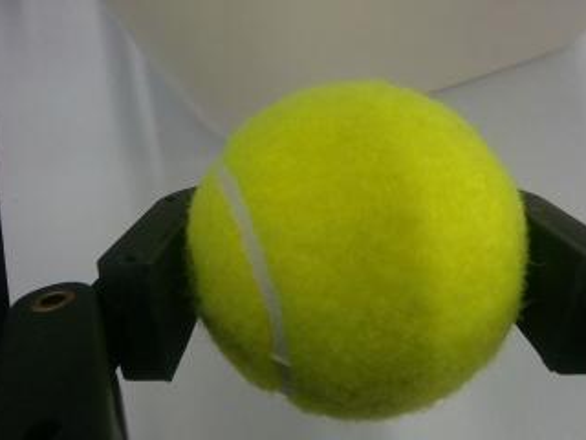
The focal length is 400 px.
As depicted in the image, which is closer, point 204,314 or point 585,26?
point 204,314

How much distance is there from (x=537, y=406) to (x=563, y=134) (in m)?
0.15

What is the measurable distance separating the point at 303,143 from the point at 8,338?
57 millimetres

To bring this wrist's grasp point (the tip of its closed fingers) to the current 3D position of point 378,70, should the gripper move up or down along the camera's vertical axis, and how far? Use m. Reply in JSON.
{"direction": "up", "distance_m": 0.100}

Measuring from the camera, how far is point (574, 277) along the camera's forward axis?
0.07m

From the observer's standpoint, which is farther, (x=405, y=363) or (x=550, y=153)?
(x=550, y=153)

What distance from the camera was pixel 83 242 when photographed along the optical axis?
0.808ft

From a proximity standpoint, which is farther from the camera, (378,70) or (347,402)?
(378,70)

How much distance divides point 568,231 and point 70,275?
252 millimetres

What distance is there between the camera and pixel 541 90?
0.760 ft

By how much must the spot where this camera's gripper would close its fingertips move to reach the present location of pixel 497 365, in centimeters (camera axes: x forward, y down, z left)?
(9.4, 6.9, -9.3)

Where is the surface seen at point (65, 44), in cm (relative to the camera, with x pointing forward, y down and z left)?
(27.7, -11.8, 15.4)

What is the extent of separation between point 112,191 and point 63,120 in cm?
6.2

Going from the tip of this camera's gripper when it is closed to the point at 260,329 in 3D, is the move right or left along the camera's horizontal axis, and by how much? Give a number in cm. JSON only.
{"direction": "left", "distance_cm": 2.1}

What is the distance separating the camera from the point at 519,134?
0.23 meters

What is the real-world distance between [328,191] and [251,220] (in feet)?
0.05

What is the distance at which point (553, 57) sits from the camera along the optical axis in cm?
23.5

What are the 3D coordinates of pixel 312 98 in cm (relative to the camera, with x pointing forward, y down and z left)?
(8.0, -2.5, -0.4)

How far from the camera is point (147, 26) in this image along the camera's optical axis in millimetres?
270

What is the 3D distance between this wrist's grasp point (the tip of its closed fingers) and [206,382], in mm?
150

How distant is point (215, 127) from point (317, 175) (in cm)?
19.6

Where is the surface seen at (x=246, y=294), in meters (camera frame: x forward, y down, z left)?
(0.071, 0.013, 0.008)

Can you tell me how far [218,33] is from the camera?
25.6 cm

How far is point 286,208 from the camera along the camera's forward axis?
68 mm

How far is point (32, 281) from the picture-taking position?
245 mm
